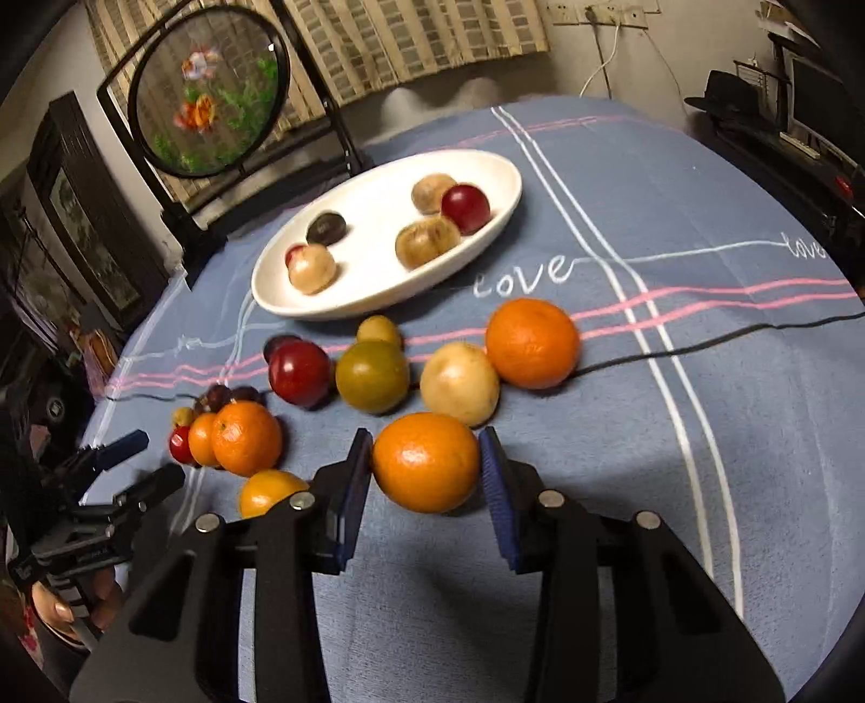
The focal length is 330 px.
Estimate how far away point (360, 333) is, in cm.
19.6
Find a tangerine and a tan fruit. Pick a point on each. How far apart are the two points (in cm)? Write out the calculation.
Tangerine: at (533, 340), depth ≈ 13.3 cm
Tan fruit: at (458, 379), depth ≈ 13.9 cm
Difference across the image ≈ 3.5 cm
Depth difference = 13.9 − 13.3 = 0.6 cm
Distance = √(difference across the image² + depth difference²) = √(3.5² + 0.6²) = 3.6 cm
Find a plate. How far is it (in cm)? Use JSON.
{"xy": [373, 201], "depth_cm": 34.0}
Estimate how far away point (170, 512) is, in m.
0.18
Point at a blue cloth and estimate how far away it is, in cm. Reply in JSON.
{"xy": [674, 448], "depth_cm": 10.6}
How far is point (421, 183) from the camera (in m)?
0.27
